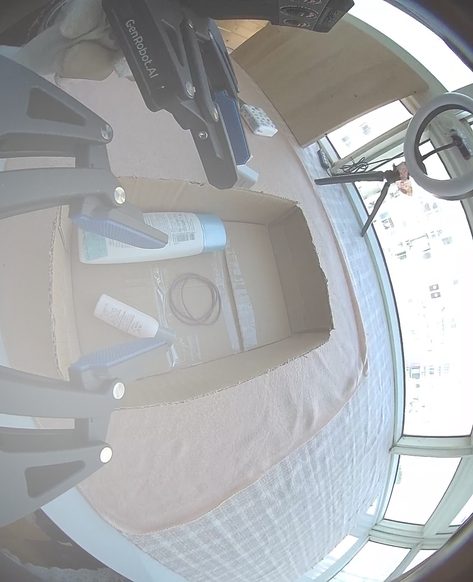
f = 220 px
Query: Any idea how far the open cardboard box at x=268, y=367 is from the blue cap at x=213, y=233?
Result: 0.138 meters.
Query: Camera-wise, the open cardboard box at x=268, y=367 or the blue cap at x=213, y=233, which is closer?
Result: The open cardboard box.
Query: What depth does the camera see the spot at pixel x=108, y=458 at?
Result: 0.063 meters.
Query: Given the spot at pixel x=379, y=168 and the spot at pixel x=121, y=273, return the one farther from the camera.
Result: The spot at pixel x=379, y=168.
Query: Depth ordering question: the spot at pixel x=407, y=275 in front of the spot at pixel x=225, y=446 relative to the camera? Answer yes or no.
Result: No.
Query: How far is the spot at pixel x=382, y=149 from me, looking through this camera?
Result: 0.360 meters.
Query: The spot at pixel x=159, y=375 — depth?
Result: 0.189 meters.
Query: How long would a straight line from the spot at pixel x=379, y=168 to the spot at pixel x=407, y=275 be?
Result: 0.288 meters.
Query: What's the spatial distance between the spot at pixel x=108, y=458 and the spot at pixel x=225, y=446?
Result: 0.191 meters.
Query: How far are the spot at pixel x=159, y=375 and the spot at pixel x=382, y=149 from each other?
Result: 0.648 meters.
